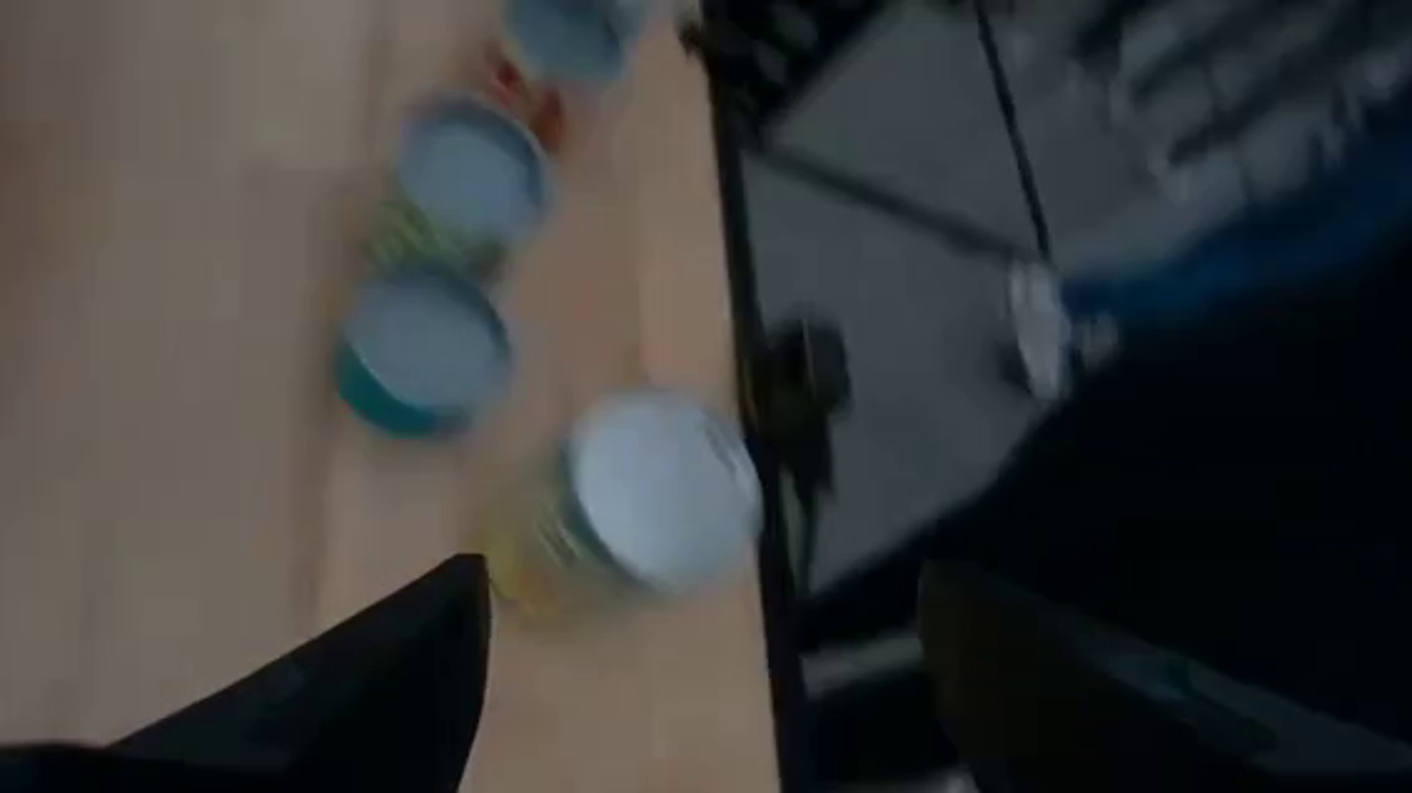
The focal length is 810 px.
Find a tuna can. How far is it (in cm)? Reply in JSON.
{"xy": [634, 519], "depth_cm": 24.6}
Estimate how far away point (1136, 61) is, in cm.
219.7
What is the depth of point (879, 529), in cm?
152.1
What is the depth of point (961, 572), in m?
0.10
